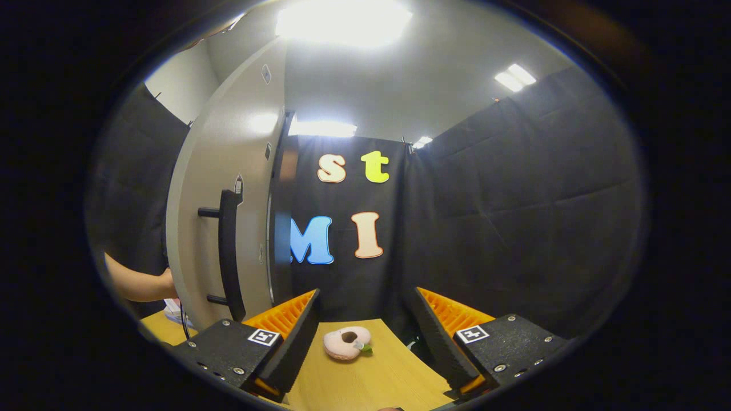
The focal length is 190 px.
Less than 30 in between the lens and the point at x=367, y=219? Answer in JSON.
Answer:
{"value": false}
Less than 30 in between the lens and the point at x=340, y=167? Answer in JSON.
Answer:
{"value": false}
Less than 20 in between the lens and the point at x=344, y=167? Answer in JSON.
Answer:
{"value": false}
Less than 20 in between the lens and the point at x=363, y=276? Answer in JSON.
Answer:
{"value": false}
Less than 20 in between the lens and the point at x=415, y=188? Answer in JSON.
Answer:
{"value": false}
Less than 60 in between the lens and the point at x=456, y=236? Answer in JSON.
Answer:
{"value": true}
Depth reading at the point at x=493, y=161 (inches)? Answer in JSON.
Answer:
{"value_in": 24.3}
